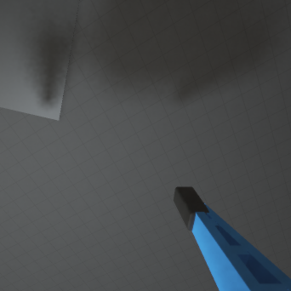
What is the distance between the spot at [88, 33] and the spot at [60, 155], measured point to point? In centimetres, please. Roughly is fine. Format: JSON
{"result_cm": 10}

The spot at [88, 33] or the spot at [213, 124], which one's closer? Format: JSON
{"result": "spot at [88, 33]"}

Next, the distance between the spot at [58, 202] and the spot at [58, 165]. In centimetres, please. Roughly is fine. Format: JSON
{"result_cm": 4}

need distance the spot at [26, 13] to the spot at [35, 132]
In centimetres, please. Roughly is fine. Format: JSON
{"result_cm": 9}

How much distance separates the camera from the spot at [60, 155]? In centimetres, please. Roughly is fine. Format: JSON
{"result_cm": 20}

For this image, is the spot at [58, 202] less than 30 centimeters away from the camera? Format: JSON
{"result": true}

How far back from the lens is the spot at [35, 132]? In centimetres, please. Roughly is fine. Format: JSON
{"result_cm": 18}

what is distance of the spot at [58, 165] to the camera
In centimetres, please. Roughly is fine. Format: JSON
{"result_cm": 20}

